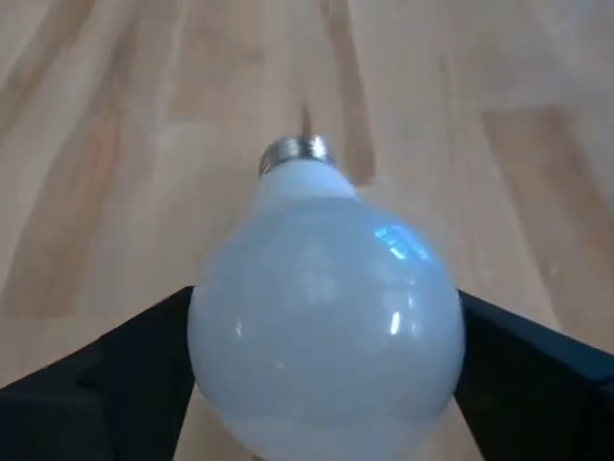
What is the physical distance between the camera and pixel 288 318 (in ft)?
0.244

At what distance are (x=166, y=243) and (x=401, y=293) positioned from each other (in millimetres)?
99

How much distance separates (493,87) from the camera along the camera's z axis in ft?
0.616

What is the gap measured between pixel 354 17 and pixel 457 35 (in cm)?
5.4

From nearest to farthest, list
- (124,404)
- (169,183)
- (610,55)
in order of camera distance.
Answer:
(124,404) < (169,183) < (610,55)

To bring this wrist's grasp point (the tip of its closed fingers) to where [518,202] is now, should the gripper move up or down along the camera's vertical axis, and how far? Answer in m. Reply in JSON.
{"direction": "up", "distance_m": 0.029}

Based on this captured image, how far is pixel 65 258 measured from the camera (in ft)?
0.478

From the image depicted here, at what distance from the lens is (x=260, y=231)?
0.273 feet

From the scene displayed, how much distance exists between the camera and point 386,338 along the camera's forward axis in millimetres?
74

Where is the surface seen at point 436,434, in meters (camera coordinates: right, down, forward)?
(0.034, 0.053, 0.110)

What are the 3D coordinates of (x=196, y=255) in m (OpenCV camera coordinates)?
(-0.039, 0.009, 0.144)

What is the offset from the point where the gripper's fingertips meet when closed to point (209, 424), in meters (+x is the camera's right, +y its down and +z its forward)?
(-0.031, 0.035, 0.003)

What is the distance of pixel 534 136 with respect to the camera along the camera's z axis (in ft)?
0.556

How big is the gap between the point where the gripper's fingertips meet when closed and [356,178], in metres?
0.066

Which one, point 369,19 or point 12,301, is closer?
point 12,301

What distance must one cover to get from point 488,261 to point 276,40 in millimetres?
156

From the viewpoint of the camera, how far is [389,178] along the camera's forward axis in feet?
0.526

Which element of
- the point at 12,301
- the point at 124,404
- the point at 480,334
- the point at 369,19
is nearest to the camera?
the point at 124,404

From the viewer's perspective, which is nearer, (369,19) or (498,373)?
(498,373)

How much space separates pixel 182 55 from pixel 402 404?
0.669 ft

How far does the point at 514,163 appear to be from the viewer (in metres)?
0.162

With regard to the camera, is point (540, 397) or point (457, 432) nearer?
point (540, 397)

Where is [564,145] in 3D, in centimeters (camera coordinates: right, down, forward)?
(9.9, -3.3, 16.6)

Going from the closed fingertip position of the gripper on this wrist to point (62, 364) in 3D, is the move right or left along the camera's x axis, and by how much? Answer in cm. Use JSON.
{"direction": "left", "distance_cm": 4.2}

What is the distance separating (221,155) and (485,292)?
111 millimetres

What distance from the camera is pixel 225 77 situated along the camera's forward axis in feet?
0.661

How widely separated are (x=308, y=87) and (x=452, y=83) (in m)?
0.064
